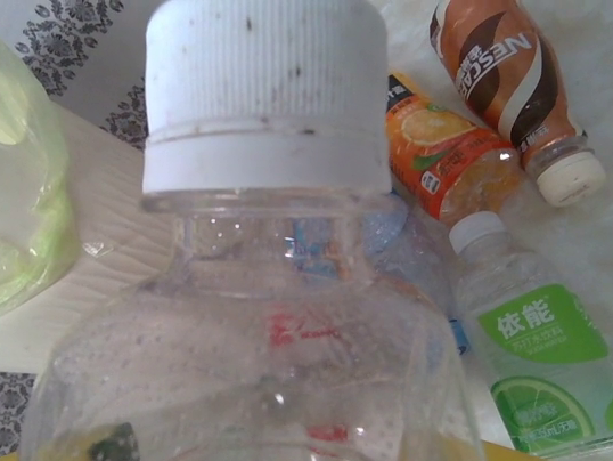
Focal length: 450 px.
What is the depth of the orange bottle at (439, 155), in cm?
28.2
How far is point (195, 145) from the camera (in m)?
0.078
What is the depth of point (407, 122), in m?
0.305
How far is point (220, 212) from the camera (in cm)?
8.0
